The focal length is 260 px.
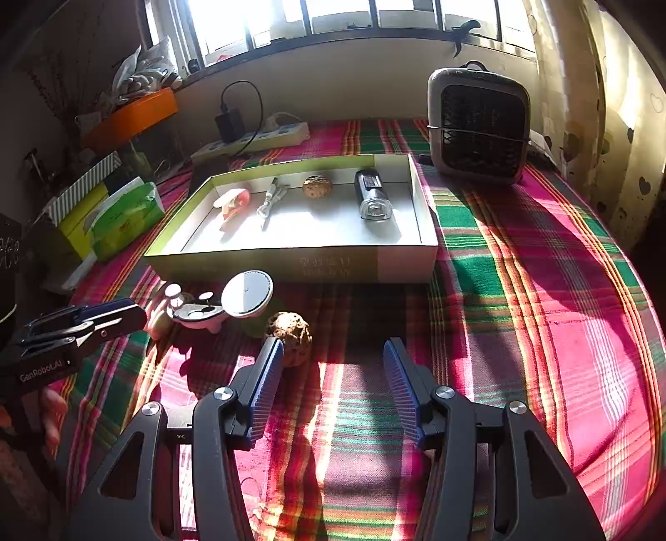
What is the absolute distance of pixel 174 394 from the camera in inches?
5.51

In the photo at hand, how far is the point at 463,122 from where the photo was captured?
0.668 ft

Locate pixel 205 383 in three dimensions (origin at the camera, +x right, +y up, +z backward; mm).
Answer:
(-83, -69, -144)

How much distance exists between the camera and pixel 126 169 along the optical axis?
1.400ft

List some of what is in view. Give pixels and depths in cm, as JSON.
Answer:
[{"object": "walnut", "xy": [291, 331], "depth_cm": 13.5}, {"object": "box", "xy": [291, 266], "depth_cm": 17.2}]

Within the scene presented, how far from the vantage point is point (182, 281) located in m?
0.209

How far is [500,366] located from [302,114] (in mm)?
590

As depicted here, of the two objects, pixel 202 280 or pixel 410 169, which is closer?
pixel 202 280

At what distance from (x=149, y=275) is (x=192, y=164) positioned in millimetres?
354

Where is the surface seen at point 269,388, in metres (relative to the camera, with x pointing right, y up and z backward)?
(-0.024, -0.042, -0.091)

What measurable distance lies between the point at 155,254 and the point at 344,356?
18.2 cm

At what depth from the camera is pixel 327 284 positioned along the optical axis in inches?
7.22

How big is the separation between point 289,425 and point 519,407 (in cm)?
11.3

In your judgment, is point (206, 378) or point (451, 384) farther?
point (206, 378)

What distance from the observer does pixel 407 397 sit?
7.9cm

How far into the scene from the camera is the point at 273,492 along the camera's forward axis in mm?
97

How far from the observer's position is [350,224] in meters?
0.224

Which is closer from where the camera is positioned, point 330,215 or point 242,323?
point 242,323
